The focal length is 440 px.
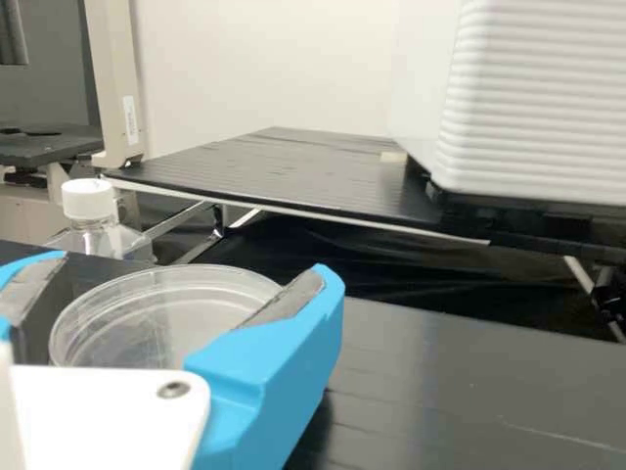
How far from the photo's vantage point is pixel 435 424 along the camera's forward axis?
0.161 metres

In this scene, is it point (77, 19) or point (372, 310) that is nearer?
point (372, 310)

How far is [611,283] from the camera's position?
58.0 centimetres

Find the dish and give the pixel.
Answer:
(160, 317)

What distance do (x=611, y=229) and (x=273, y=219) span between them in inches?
22.01

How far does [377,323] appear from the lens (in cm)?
22.2

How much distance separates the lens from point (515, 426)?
0.534 feet

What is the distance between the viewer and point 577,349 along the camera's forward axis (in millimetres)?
211

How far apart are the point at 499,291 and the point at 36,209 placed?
1.902 feet

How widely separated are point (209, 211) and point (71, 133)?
269 mm

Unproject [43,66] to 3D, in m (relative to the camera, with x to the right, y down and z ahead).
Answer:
(-0.642, -0.401, 1.055)

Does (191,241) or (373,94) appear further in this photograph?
(373,94)

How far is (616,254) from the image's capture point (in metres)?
0.341

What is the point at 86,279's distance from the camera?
0.811ft

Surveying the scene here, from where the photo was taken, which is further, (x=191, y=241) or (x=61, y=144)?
(x=191, y=241)

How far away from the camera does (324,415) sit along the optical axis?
0.162 metres

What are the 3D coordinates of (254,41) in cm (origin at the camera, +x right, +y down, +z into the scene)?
(-13.3, -44.1, 101.4)

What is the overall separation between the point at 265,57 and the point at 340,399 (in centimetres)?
97.8
